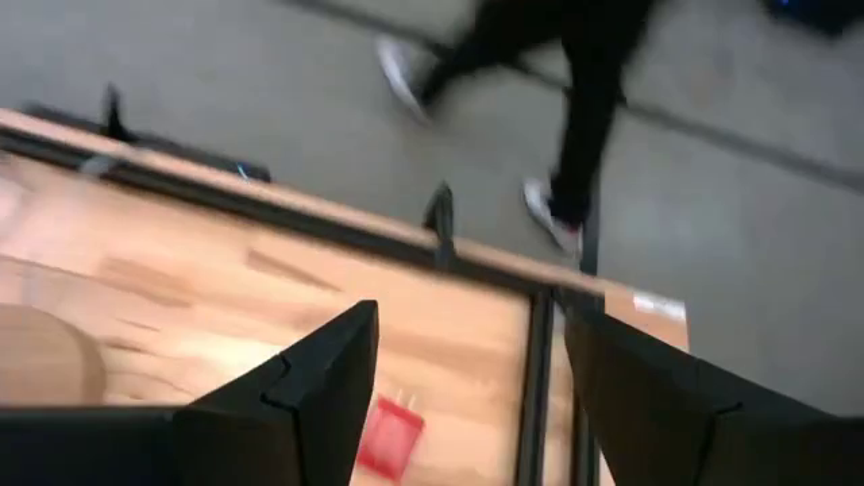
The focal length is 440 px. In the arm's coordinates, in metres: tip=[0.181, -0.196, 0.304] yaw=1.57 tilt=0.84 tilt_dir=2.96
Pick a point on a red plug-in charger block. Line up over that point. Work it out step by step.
Red plug-in charger block: at (394, 424)
Spot straight below the gripper: (371, 423)
Gap right in the picture ≈ 0.019 m
Gap up in the picture ≈ -0.002 m
Picture right, in the arm's axes = (cos(yaw), sin(yaw)) = (cos(1.57), sin(1.57)) = (0.001, 1.000)
Picture up, in the arm's axes = (-sin(yaw), cos(yaw)) = (-1.000, 0.001)
Move = gap right * picture right + gap up * picture up = 0.019 * (0.001, 1.000) + (-0.002) * (-1.000, 0.001) = (0.002, 0.019) m
Target = tip + move = (0.181, -0.196) + (0.002, 0.019) = (0.183, -0.177) m
Distance to move = sqrt(0.002^2 + 0.019^2) = 0.019 m
Lined up before moving (within 0.02 m)? 0.019 < 0.02, so yes
